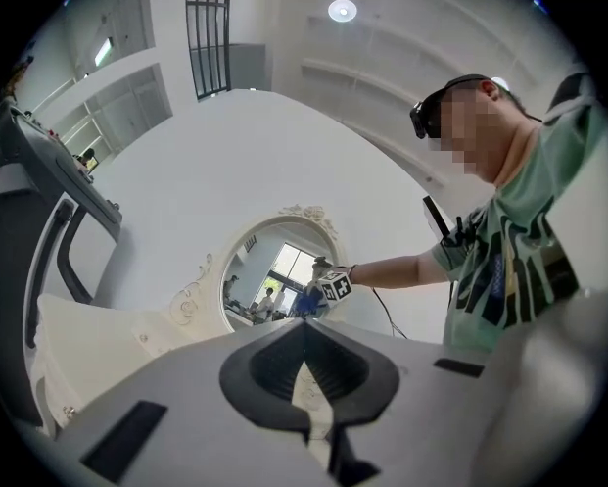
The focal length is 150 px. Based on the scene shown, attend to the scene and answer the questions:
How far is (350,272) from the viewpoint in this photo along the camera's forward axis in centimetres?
46.4

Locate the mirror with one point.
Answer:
(267, 280)

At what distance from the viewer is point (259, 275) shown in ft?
1.993

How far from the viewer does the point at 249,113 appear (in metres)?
1.222

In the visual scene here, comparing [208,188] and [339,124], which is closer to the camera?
[208,188]

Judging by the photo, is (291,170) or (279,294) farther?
(291,170)

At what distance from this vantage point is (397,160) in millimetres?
3450

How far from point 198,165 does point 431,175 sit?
18.081 feet

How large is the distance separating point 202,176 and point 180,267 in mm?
553

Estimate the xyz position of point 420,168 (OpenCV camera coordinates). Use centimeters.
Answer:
(346.4, -225.5, 346.7)

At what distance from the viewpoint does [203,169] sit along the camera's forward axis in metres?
0.766

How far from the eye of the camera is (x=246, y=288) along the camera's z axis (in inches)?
22.55

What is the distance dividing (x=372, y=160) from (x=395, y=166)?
269 mm

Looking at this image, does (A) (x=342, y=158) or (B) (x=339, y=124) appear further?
(B) (x=339, y=124)

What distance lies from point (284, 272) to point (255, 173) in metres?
0.600

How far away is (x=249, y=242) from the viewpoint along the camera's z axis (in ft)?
2.119

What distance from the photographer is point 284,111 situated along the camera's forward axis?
1343 mm

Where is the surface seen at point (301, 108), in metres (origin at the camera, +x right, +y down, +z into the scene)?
(-0.032, -1.693, 1.473)
